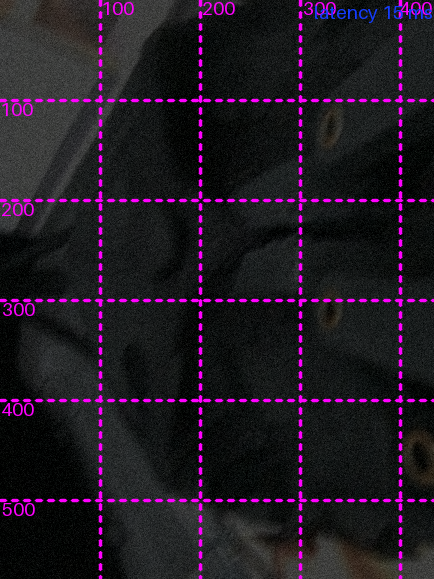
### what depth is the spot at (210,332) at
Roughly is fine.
118 mm

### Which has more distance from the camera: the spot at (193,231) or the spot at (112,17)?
The spot at (112,17)

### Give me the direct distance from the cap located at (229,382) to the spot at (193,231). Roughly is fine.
44 mm

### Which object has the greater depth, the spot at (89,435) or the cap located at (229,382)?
The spot at (89,435)

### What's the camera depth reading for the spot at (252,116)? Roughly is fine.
129 mm

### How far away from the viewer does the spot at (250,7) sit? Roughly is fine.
137 mm

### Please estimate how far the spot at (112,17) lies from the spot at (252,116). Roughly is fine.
1739 mm

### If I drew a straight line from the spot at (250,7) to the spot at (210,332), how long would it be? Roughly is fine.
99 mm

